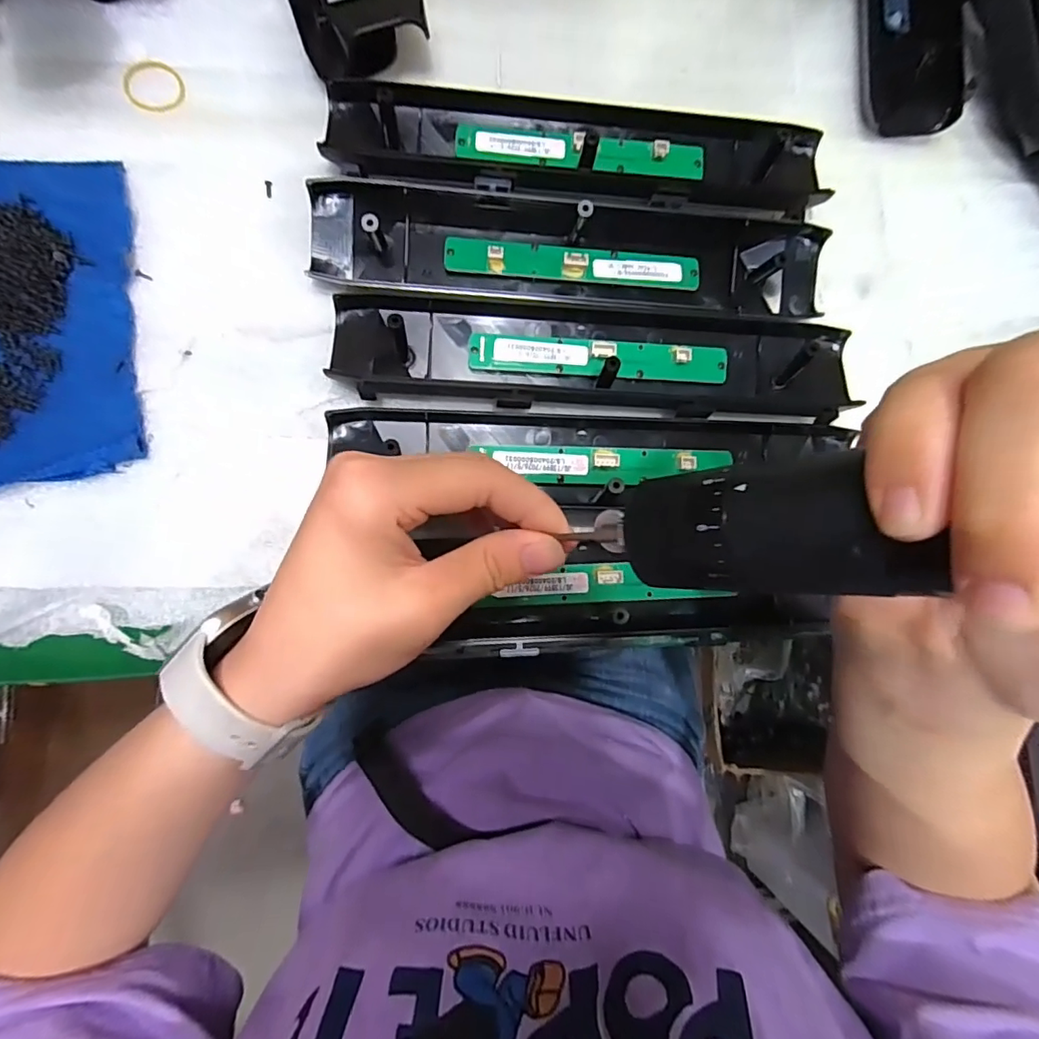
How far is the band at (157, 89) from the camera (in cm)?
28.3
